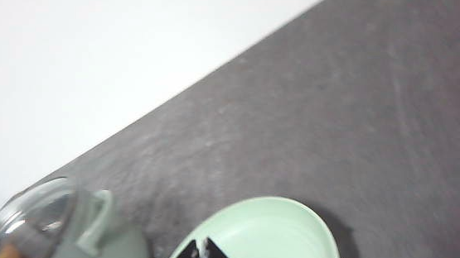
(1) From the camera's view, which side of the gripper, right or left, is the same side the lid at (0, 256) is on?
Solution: left
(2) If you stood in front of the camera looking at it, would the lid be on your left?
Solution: no
